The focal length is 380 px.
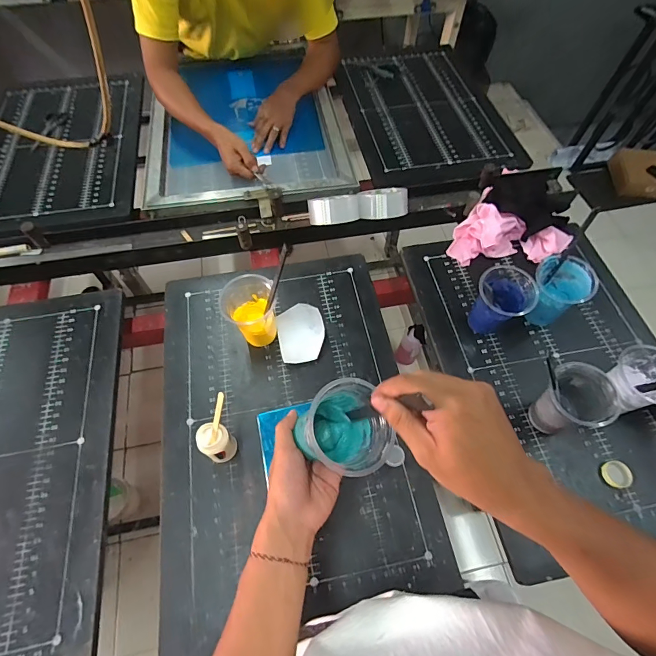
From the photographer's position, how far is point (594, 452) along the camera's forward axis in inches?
22.79

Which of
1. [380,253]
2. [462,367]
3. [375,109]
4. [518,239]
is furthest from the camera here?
[380,253]

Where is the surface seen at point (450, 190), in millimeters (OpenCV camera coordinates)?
(273, -307, 853)

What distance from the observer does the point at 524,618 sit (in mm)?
328

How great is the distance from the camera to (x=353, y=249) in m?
1.720

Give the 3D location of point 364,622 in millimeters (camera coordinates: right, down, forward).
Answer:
(34, 274, 355)

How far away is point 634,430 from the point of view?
0.595 m

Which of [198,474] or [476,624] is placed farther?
[198,474]

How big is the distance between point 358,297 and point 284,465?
0.396 metres

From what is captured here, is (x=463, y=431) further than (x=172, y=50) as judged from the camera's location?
No

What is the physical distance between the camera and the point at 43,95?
101.0cm

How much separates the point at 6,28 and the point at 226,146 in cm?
166.5

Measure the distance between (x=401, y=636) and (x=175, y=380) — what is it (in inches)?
18.88

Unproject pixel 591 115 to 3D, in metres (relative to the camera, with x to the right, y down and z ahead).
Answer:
(1.410, -1.134, 2.045)

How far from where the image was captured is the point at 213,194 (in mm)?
813

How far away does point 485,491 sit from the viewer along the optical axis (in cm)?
27.7

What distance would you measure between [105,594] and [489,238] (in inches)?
56.16

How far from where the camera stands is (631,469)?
0.560 meters

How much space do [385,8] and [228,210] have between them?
1368mm

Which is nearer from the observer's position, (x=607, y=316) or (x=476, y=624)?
(x=476, y=624)

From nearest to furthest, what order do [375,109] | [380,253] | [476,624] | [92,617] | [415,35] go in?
1. [476,624]
2. [92,617]
3. [375,109]
4. [380,253]
5. [415,35]

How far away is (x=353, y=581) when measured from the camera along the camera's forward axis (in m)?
0.506

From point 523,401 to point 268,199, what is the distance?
1.999 feet
